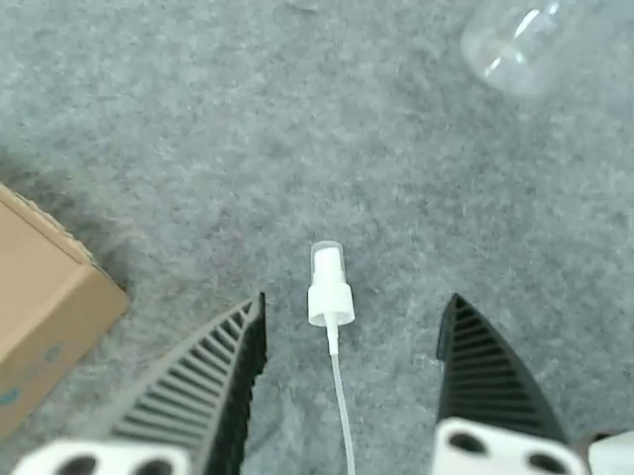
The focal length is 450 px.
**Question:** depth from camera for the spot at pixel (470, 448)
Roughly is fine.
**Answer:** About 3 inches

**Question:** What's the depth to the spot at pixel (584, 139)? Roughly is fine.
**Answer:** About 12 inches

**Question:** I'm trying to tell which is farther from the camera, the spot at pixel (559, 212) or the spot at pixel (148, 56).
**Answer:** The spot at pixel (148, 56)

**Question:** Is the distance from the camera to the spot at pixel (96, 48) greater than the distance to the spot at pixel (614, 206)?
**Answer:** Yes

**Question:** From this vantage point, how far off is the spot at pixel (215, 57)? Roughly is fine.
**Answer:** About 13 inches

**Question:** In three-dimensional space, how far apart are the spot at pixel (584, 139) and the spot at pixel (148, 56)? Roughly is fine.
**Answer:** About 12 inches

